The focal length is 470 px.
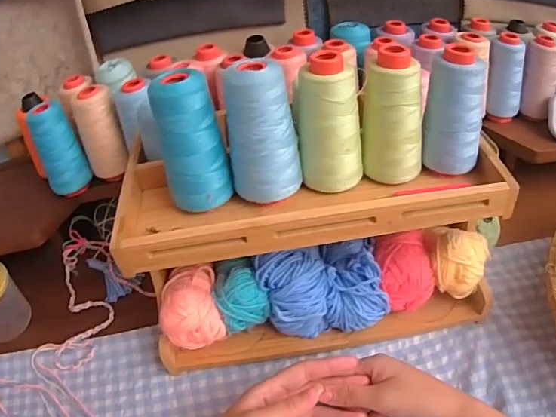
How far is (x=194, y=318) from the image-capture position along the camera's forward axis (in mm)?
390

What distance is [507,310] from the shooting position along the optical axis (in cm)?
43.2

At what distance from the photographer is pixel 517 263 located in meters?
0.475

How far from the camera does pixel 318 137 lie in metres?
0.350

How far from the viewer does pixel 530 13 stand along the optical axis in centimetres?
53.4

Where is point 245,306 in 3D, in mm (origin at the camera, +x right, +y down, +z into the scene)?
(-28, 87, 404)

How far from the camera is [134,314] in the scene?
48.3 centimetres

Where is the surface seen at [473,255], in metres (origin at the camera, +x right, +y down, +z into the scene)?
(0.180, 0.041, 0.398)

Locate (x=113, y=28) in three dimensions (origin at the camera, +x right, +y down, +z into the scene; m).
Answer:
(-0.204, -0.231, 0.529)

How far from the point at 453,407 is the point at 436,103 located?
23.6 cm

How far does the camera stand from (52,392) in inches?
16.11

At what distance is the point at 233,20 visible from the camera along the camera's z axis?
545 millimetres

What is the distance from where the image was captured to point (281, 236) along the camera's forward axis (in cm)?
33.7
